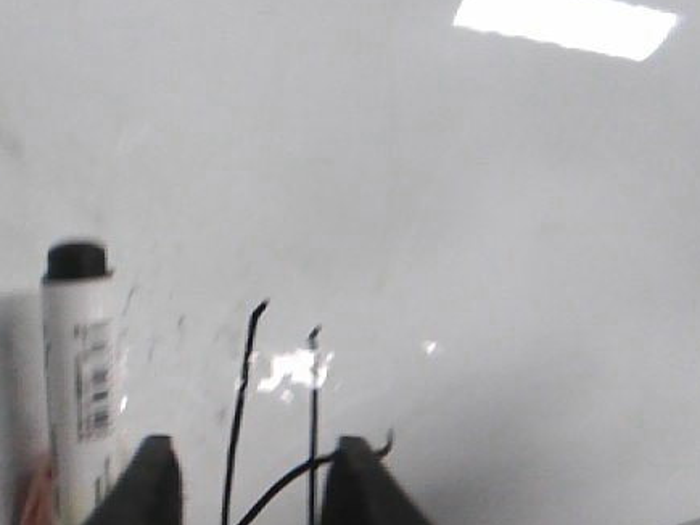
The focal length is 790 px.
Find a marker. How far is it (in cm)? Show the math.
Position in the image: (81, 340)
Edges: (46, 391), (119, 387)
Size in the image = sqrt((119 - 46)^2 + (391 - 387)^2) = 73 px
True size ≈ 1.6 cm
Depth = focal length * true size / size in the image = 790 * 1.6 / 73 = 17.3 cm
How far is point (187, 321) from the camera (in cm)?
22.2
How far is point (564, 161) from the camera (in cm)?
31.3
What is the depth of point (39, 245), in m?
0.198
